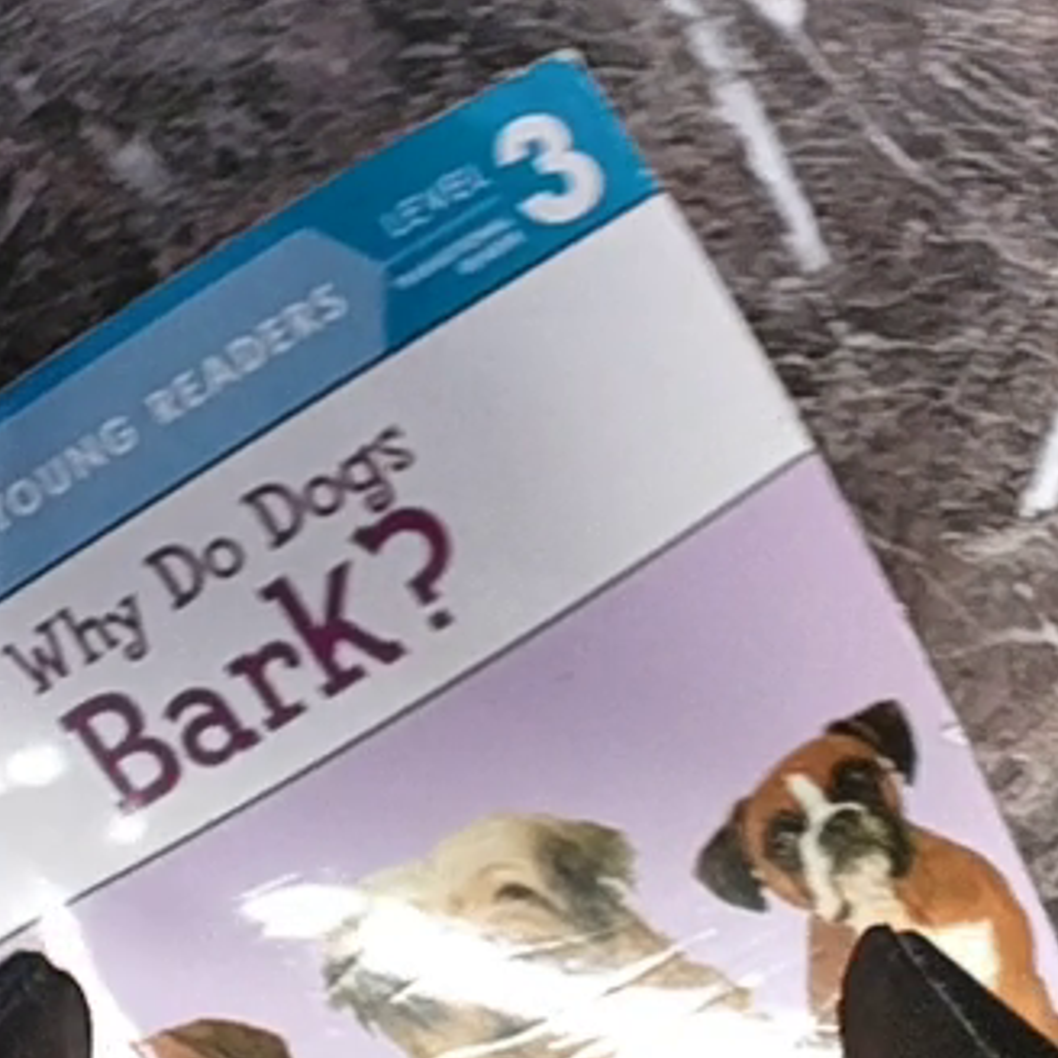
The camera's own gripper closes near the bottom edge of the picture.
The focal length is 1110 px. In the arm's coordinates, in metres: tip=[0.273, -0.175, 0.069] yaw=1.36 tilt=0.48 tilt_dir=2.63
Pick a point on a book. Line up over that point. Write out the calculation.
Book: pixel (408, 711)
Spot straight below the gripper: (411, 842)
Gap right in the picture ≈ 0.000 m
Gap up in the picture ≈ 0.018 m
Picture right, in the arm's axes = (cos(yaw), sin(yaw)) = (cos(1.36), sin(1.36)) = (0.209, 0.978)
Picture up, in the arm's axes = (-sin(yaw), cos(yaw)) = (-0.978, 0.209)
Move = gap right * picture right + gap up * picture up = 0.000 * (0.209, 0.978) + 0.018 * (-0.978, 0.209) = (-0.018, 0.004) m
New position = tip + move = (0.273, -0.175) + (-0.018, 0.004) = (0.255, -0.171) m
Length of the move = sqrt((-0.018)^2 + 0.004^2) = 0.018 m
Already lined up (within 0.02 m)? 0.018 < 0.02, so yes
